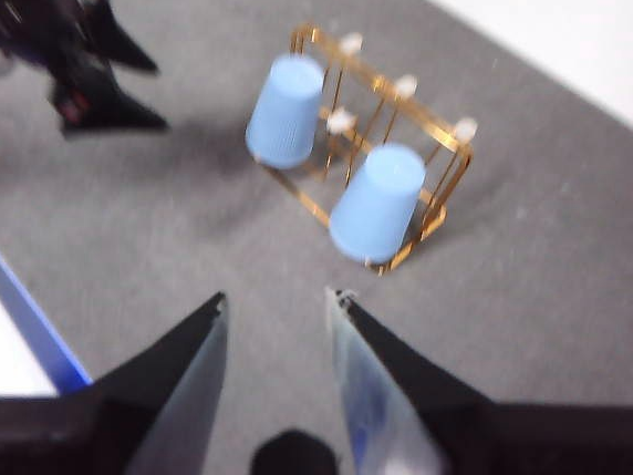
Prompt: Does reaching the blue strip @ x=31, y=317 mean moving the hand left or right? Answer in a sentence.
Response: To reach the blue strip @ x=31, y=317, the hand has to go left.

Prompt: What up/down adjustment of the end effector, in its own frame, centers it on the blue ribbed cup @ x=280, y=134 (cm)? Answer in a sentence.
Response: In the end effector's frame, the vertical correction needed to align with the blue ribbed cup @ x=280, y=134 is 5cm down.

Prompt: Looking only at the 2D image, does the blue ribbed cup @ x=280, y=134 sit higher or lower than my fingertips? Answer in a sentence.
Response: In the 2D image, the blue ribbed cup @ x=280, y=134 appears higher than the fingertips.

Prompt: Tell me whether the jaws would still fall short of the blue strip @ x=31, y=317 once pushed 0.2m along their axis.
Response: Yes.

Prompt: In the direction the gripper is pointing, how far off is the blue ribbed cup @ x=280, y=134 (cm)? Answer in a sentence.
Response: The blue ribbed cup @ x=280, y=134 lies ahead of the gripper tips, along the gripper axis, by 41cm.

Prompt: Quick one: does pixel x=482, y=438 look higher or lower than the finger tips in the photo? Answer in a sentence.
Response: Pixel x=482, y=438 is lower in the photo.

